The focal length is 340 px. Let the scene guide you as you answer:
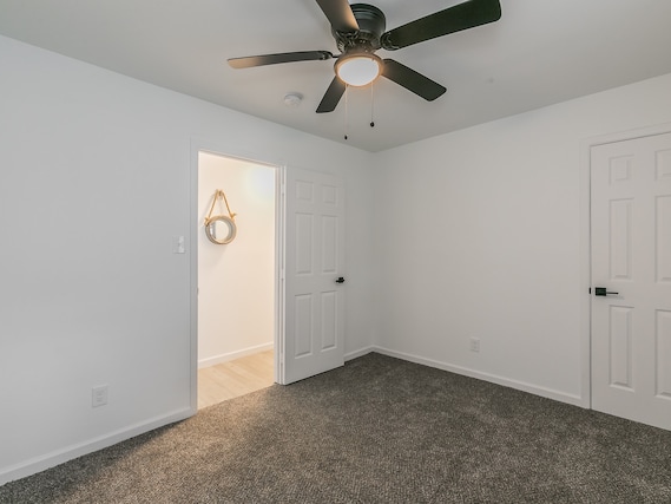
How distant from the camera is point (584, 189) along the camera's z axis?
2671mm

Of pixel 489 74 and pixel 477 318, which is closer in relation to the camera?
pixel 489 74

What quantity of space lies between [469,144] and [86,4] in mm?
3017

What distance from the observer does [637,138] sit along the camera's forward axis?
2453mm

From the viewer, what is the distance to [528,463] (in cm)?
201

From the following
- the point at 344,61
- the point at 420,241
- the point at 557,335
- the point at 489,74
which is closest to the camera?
the point at 344,61

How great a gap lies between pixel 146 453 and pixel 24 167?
1.86 m

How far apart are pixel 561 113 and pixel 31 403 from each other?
4183 millimetres

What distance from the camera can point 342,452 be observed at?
2.14 m

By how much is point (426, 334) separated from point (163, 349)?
254 cm

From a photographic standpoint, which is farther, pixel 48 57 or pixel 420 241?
pixel 420 241

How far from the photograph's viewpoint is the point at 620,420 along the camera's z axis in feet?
8.11

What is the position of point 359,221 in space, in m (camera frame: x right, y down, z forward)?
(0.28, -0.36, 4.07)

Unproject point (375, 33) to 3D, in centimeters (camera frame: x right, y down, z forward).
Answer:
(20, -107, 168)

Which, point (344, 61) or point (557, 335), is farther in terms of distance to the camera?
point (557, 335)

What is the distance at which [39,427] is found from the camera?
2.04m

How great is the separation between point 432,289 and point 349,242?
1.05 meters

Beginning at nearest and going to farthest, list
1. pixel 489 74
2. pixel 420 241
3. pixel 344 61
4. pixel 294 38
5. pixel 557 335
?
1. pixel 344 61
2. pixel 294 38
3. pixel 489 74
4. pixel 557 335
5. pixel 420 241

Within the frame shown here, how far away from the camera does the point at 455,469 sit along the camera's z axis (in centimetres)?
197

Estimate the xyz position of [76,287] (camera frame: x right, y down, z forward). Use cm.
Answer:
(-161, 22, 217)

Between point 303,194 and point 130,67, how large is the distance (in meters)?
1.65

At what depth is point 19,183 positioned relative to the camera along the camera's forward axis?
199 centimetres

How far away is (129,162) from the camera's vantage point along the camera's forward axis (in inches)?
93.8
